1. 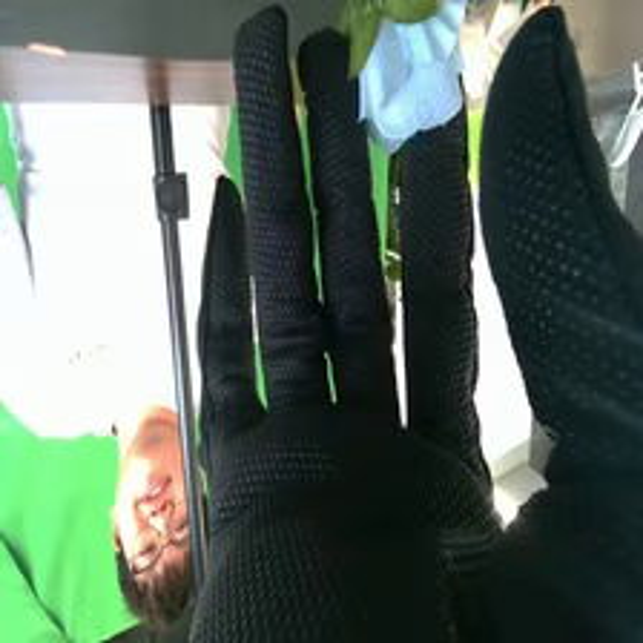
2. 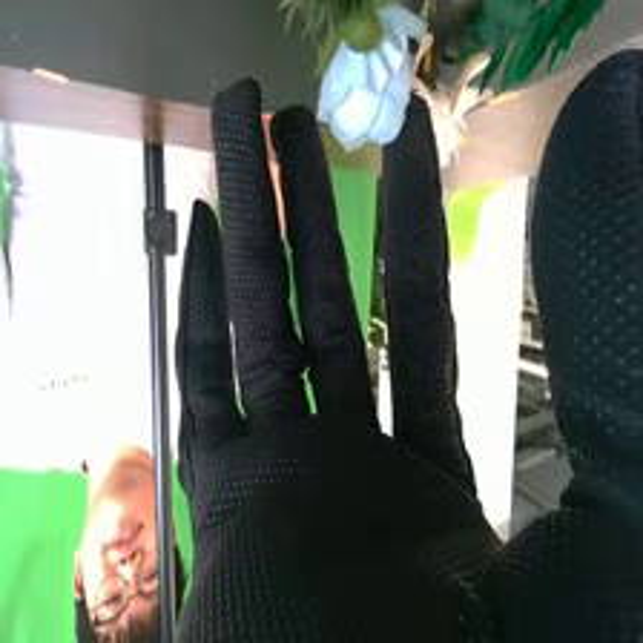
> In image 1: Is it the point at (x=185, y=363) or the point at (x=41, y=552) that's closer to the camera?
The point at (x=185, y=363) is in front.
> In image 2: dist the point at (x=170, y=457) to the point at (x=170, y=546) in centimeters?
I get 6.9 centimetres.
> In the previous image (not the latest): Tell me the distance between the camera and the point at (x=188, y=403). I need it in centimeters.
44.2 centimetres, roughly.
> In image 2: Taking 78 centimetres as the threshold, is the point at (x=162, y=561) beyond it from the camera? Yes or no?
No
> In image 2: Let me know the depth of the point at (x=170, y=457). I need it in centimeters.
42.6 centimetres, roughly.
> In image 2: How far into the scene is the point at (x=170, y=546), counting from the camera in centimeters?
43.2 centimetres, roughly.
